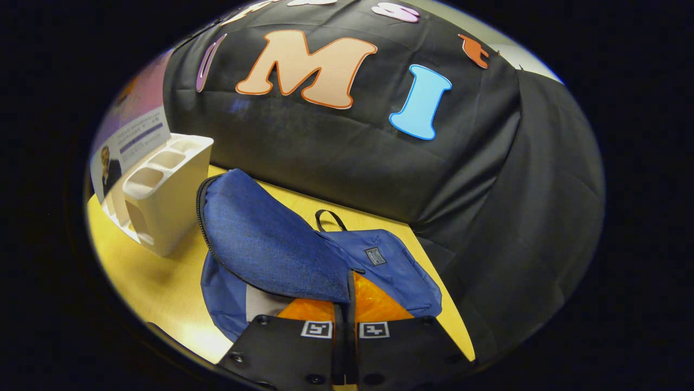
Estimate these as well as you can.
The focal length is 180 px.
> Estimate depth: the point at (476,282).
552 mm
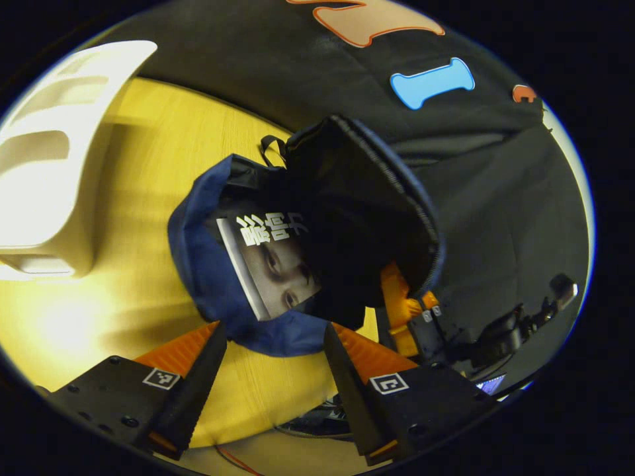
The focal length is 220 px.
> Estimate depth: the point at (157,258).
199 mm
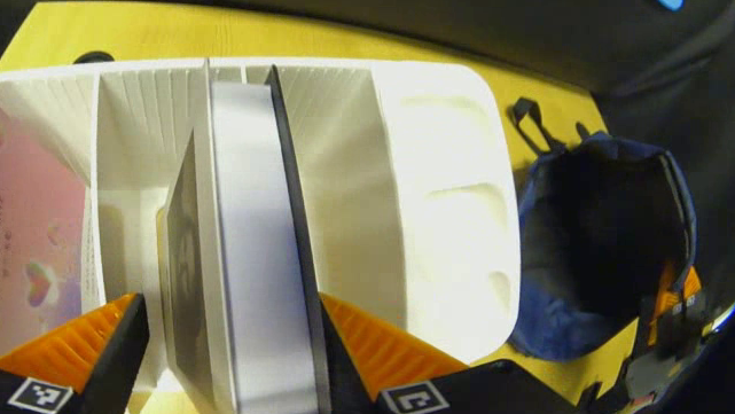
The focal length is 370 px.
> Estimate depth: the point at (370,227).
246 mm
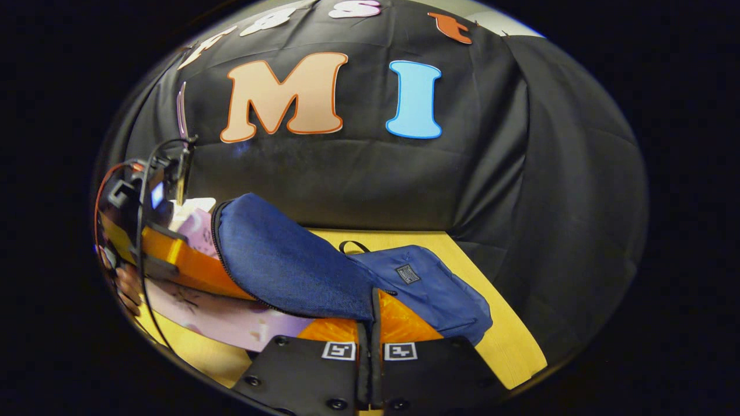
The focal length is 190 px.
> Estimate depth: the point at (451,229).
666 mm
